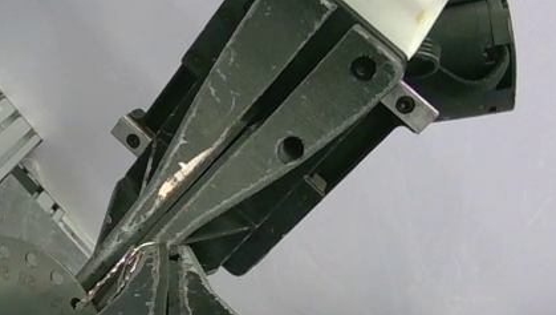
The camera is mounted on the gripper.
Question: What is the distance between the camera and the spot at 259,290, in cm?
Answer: Around 78 cm.

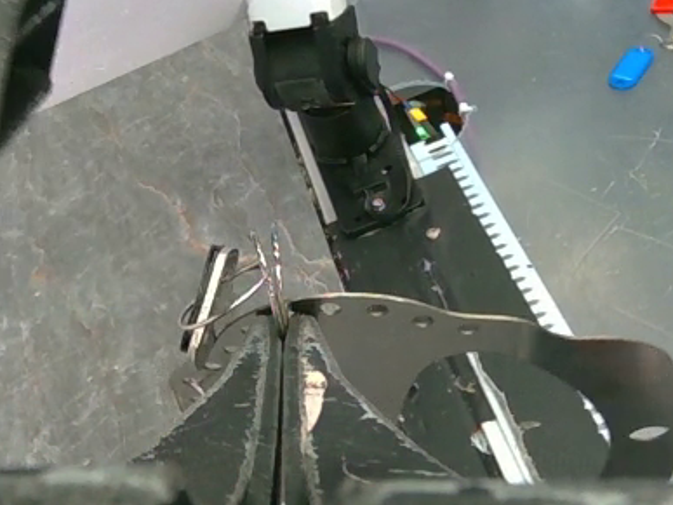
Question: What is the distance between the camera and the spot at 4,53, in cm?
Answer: Around 13 cm.

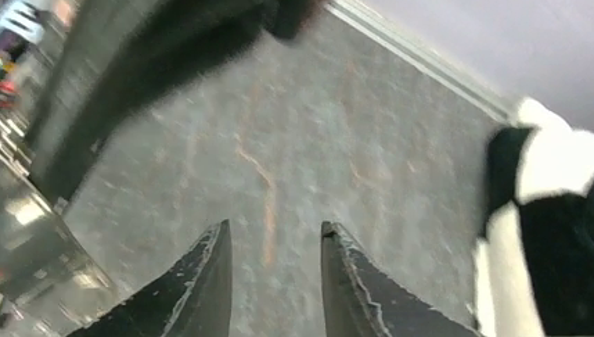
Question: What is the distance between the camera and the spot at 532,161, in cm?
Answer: Around 58 cm.

